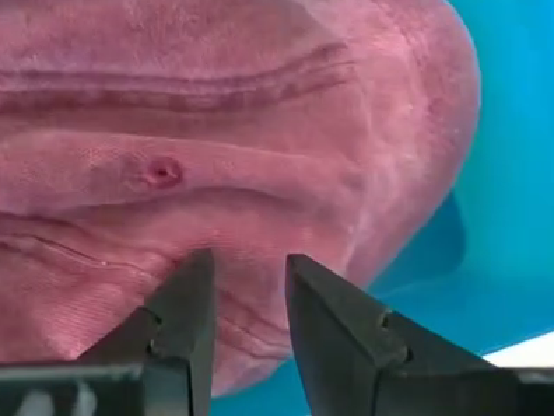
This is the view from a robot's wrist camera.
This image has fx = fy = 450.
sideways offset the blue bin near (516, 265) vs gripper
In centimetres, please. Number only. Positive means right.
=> +11.8
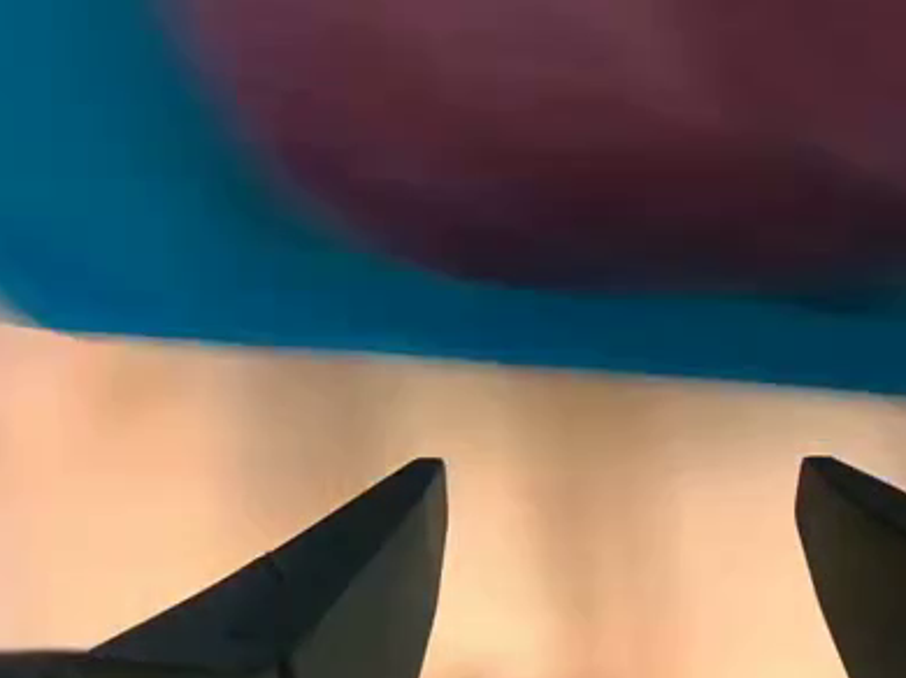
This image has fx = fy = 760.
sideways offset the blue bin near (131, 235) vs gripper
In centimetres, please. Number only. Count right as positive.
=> -10.2
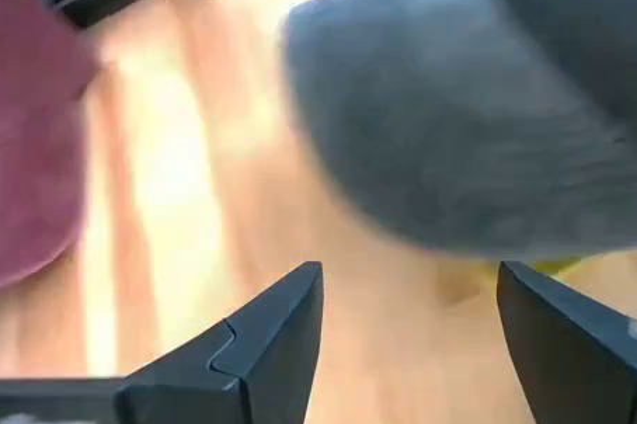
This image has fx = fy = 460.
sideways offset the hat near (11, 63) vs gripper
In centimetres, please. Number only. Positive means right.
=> -22.8
